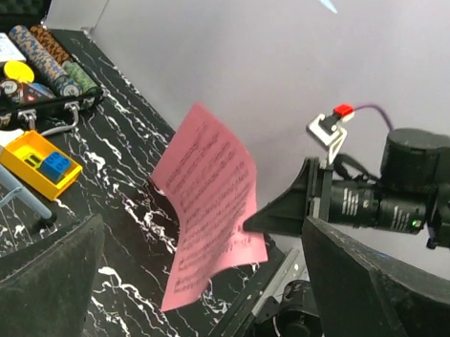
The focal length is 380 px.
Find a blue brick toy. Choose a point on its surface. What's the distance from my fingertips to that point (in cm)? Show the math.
Where the fingertips would meet: pixel (202, 225), depth ≈ 14.9 cm
Blue brick toy: pixel (55, 164), depth ≈ 55.4 cm
Ahead = object depth - fingertip depth = 55.4 - 14.9 = 40.5 cm
Right of the fingertips ≈ -22.2 cm
Down from the fingertips ≈ -4.1 cm
Distance = sqrt(ahead^2 + right^2 + down^2) = sqrt(40.5^2 + (-22.2)^2 + (-4.1)^2) = 46.4 cm
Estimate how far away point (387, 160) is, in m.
0.409
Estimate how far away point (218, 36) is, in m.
0.800
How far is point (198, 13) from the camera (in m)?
0.809
